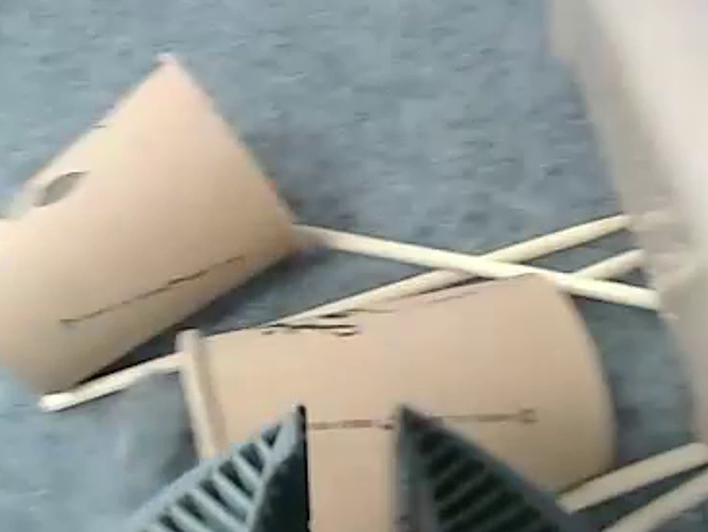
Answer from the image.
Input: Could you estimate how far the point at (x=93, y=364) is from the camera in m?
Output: 0.255
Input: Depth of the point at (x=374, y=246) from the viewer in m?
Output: 0.280
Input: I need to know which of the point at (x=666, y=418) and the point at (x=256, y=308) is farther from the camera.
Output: point at (x=256, y=308)
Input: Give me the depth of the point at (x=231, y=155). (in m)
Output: 0.245
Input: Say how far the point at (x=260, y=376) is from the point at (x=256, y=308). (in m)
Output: 0.082
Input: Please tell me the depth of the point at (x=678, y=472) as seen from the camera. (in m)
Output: 0.223
